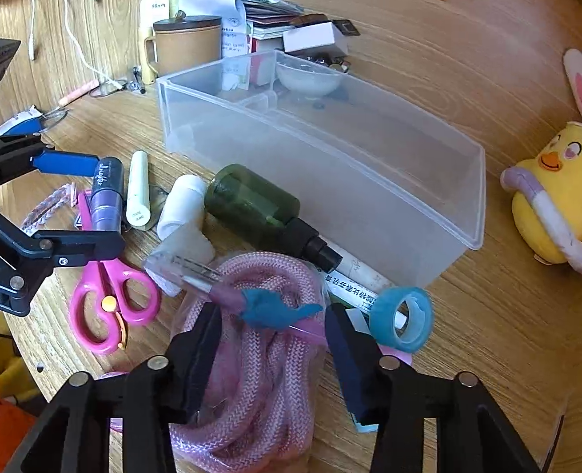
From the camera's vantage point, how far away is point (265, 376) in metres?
0.113

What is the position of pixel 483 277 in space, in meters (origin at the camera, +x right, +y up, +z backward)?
(0.175, -0.035, -0.202)

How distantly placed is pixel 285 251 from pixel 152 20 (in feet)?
1.274

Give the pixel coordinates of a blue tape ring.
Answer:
[381, 322]

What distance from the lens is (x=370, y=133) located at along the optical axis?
271mm

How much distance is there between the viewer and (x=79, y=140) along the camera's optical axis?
243mm

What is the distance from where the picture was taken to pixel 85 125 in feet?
0.865

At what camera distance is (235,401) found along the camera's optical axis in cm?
10.1

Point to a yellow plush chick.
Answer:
[565,197]

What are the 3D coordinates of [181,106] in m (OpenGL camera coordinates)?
(-0.085, 0.104, -0.188)

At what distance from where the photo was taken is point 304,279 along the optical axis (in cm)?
14.6

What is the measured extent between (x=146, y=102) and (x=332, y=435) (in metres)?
0.413

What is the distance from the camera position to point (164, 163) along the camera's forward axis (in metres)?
0.230

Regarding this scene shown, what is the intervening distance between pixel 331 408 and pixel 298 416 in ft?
0.116

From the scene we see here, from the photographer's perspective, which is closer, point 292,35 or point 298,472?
point 298,472

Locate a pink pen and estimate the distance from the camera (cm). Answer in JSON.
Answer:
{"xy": [272, 308], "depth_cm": 12.3}

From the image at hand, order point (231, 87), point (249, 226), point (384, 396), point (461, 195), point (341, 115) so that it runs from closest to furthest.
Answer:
point (384, 396)
point (249, 226)
point (461, 195)
point (231, 87)
point (341, 115)

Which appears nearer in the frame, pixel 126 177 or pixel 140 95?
pixel 126 177

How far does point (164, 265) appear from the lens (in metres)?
0.129

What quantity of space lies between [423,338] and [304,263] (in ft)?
0.279

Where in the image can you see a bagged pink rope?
(250, 393)
